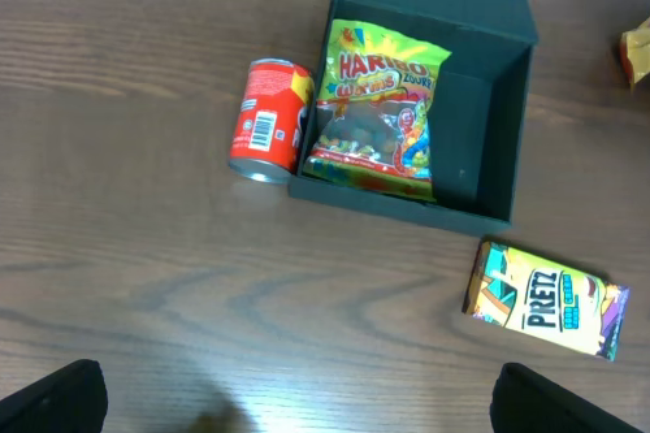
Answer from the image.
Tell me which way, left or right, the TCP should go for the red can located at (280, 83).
Left, judging by the image.
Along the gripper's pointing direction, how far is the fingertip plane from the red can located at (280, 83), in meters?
0.347 m along the approach axis.
